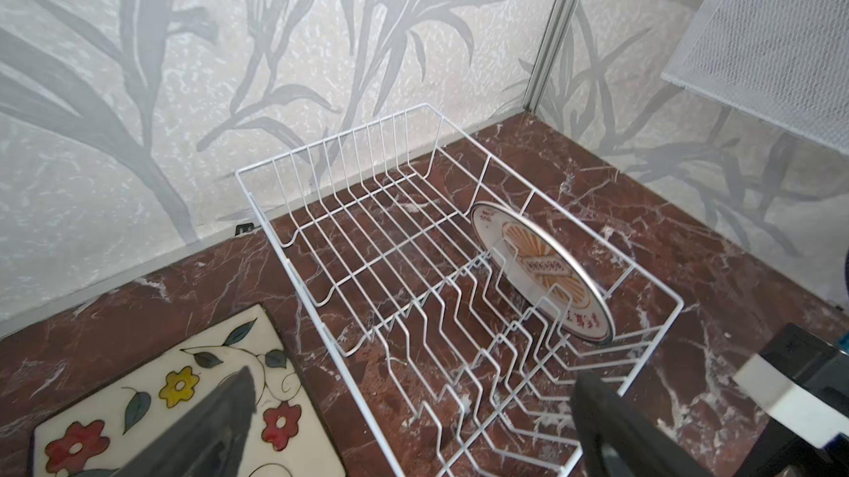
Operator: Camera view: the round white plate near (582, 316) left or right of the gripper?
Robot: right
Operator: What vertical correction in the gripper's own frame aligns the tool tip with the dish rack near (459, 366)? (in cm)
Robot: 25.8 down
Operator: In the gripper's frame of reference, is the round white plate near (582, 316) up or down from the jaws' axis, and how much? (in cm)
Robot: 16.8 down
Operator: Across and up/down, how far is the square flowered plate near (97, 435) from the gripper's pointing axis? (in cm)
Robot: 28.6 left, then 22.3 down
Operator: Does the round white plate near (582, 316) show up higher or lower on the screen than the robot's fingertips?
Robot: higher
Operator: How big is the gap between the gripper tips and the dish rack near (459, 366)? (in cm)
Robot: 34.1
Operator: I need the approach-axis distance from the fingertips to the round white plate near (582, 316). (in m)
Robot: 0.198
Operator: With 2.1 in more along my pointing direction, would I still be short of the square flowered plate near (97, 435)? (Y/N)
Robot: Y
